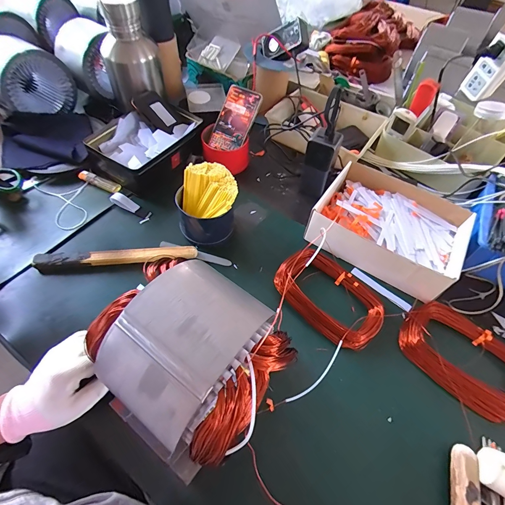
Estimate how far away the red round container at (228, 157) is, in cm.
65.1
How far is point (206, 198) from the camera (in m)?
0.48
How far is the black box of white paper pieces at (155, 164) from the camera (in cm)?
63.2
